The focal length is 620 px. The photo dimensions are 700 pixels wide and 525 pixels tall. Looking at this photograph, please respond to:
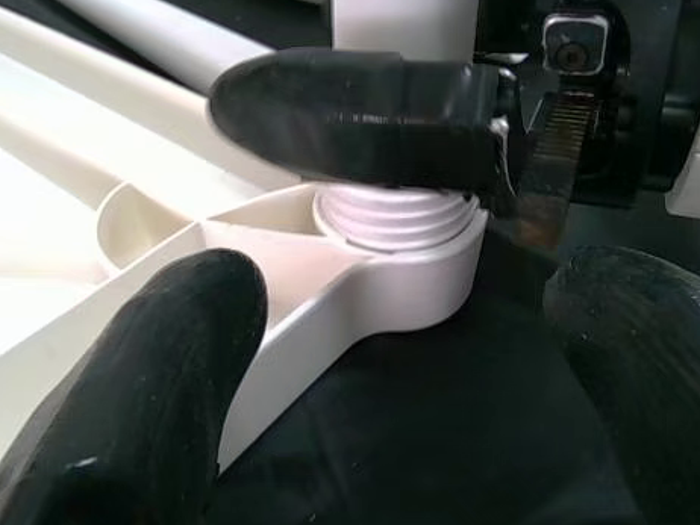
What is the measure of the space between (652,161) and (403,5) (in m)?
0.060

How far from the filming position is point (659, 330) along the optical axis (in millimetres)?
71

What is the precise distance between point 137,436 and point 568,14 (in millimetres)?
103

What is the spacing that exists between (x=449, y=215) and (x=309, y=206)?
0.144ft

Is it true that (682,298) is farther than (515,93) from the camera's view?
No

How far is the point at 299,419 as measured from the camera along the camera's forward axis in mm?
176

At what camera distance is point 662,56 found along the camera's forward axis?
11.0cm

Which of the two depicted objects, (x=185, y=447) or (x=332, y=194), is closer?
(x=185, y=447)

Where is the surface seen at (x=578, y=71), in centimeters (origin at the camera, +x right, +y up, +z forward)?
(4.4, 3.7, 11.8)

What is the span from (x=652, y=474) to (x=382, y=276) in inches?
4.21

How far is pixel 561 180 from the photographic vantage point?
0.111 metres

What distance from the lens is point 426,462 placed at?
0.167 m

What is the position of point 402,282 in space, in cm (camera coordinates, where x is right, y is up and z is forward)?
(1.5, -0.6, 17.6)

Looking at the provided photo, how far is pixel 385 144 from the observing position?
113 millimetres

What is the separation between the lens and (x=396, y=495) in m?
0.161

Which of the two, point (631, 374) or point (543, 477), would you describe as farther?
point (543, 477)

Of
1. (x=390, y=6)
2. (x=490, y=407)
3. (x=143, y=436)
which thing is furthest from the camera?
(x=490, y=407)

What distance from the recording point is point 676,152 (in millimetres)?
119

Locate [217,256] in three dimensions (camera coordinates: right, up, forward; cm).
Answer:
(-2.0, 0.1, 9.6)

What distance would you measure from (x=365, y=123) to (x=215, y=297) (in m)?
0.047

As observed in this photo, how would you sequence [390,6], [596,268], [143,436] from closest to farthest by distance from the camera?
[143,436] → [596,268] → [390,6]

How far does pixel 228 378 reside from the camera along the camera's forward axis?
0.083m

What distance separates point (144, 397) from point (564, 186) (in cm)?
8.1
